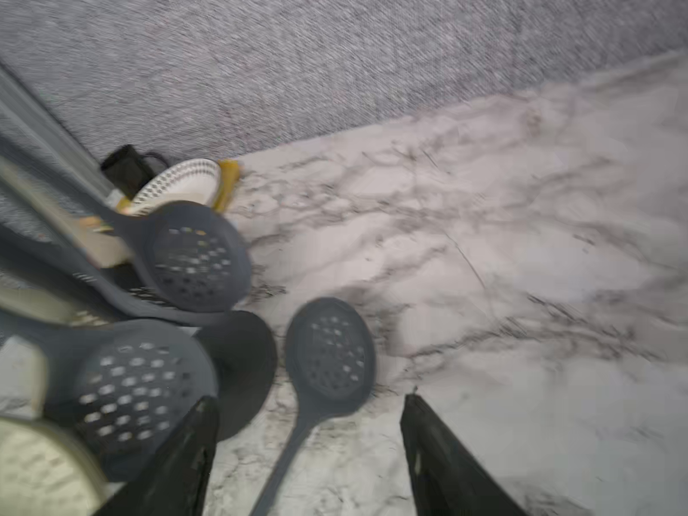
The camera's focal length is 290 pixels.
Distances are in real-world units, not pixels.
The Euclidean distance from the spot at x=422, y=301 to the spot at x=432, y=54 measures 38 centimetres.
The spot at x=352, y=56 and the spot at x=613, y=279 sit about 45 centimetres from each other.
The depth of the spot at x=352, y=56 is 48 centimetres.
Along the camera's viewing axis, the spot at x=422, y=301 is 33 centimetres out.
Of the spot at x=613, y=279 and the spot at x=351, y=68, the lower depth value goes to the spot at x=613, y=279.
